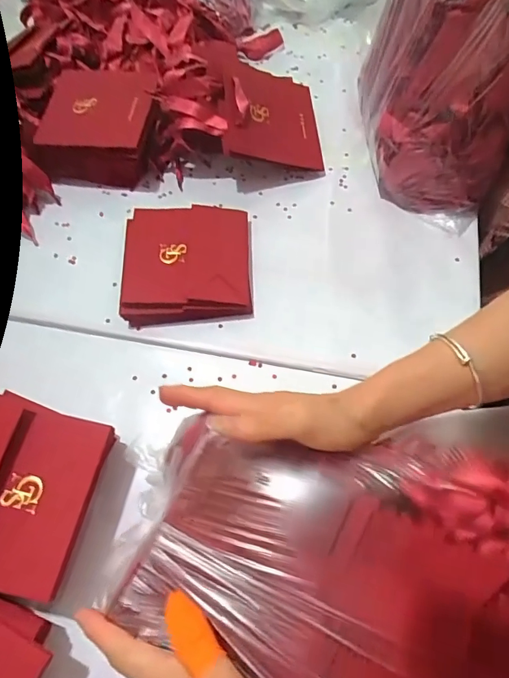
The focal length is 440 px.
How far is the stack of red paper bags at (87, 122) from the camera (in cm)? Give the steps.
Edges: (35, 129), (152, 128)
True size: about 15.6 cm
Apparent size = sqrt((152 - 35)^2 + (129 - 128)^2) = 117 px
Distance from the camera = focal length * true size / apparent size = 440 * 15.6 / 117 = 58.7 cm
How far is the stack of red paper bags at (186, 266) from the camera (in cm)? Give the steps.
Edges: (122, 269), (250, 269)
True size: about 15.1 cm
Apparent size = 250 - 122 = 128 px
Distance from the camera = focal length * true size / apparent size = 440 * 15.1 / 128 = 51.9 cm
